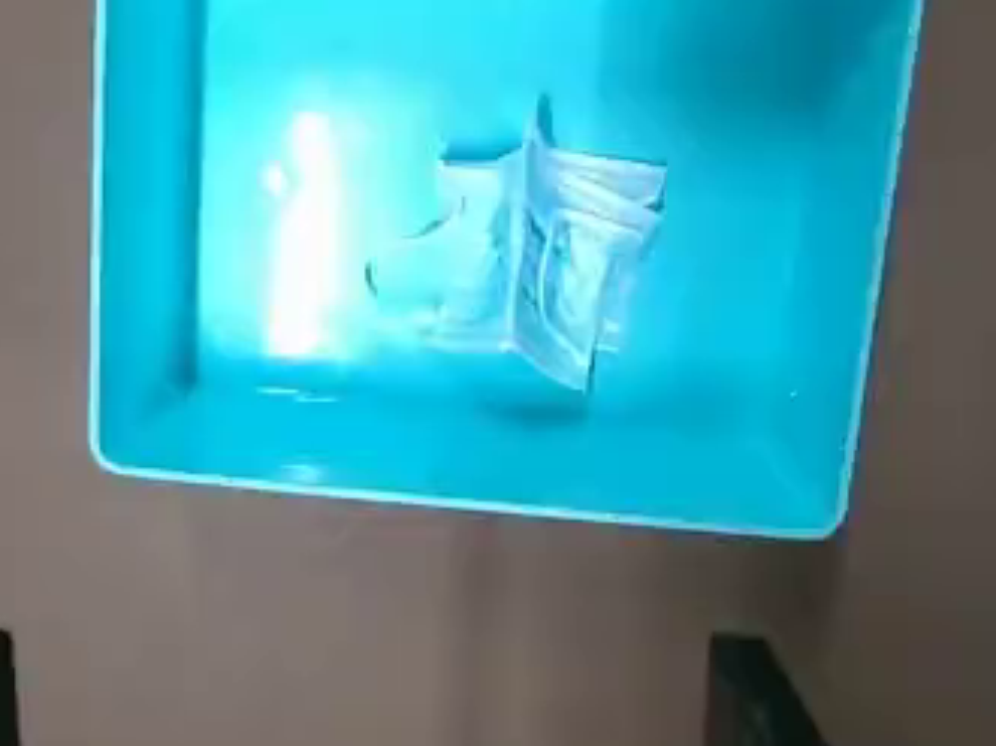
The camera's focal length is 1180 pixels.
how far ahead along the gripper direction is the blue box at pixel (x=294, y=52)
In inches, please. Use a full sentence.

The along-axis distance from the fingertips to the blue box at pixel (x=294, y=52) works out to 16.9 inches.

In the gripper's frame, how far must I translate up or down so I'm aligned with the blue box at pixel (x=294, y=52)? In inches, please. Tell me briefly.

The gripper should go 4.1 inches up.

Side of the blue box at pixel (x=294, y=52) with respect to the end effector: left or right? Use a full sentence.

To line up with the blue box at pixel (x=294, y=52), the gripper must shift left.

